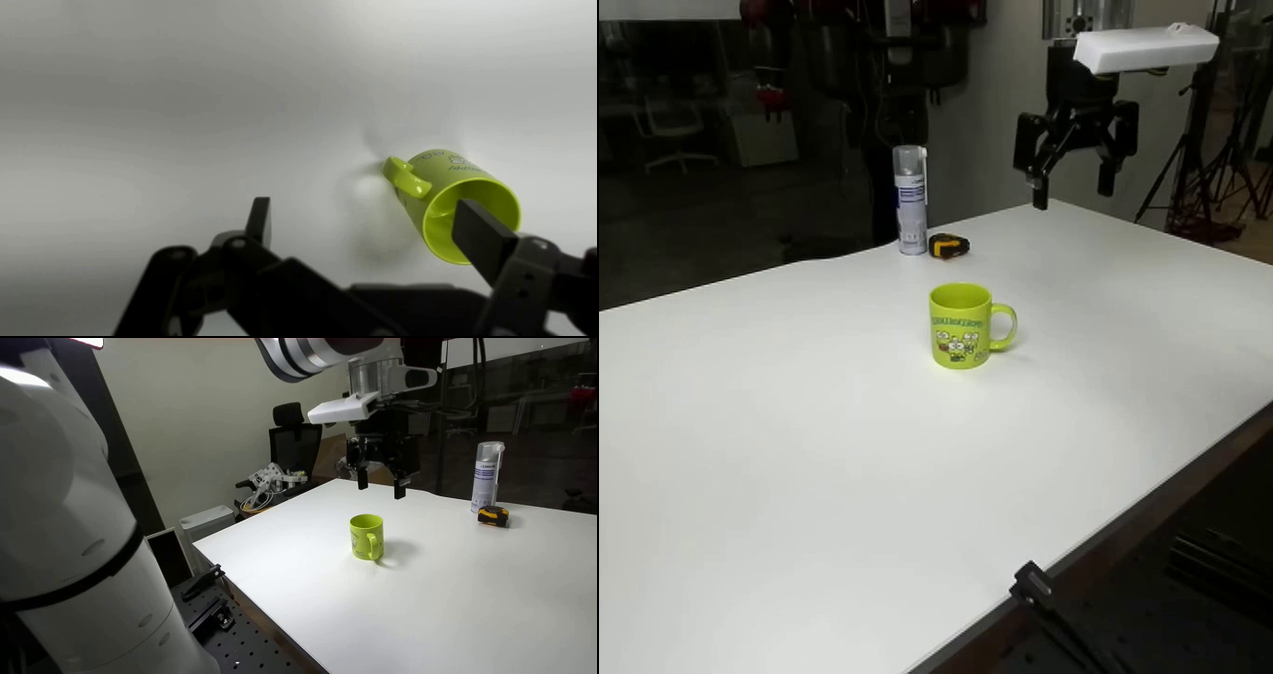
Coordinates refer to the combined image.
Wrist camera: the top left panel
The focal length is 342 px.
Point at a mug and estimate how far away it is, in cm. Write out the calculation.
Position in the image: (443, 170)
Edge pixels: (412, 221), (489, 173)
Apparent size = sqrt((489 - 412)^2 + (221 - 173)^2) = 91 px
Physical size ≈ 7.9 cm
Distance from the camera = focal length * physical size / apparent size = 342 * 7.9 / 91 = 29.7 cm
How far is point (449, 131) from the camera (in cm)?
36.6
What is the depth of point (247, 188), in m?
0.391
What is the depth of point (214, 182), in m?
0.389
